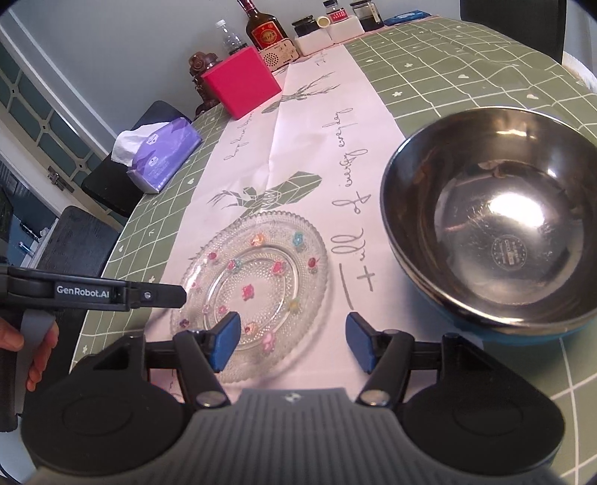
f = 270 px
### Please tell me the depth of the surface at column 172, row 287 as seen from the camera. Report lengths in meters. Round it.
0.21

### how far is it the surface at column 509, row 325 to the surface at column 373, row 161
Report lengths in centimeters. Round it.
20

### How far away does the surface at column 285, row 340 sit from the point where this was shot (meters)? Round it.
0.18

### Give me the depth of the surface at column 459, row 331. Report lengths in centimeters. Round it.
13

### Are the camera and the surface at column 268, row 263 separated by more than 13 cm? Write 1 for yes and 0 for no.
1

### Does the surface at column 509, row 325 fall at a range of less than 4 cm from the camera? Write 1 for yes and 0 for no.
0

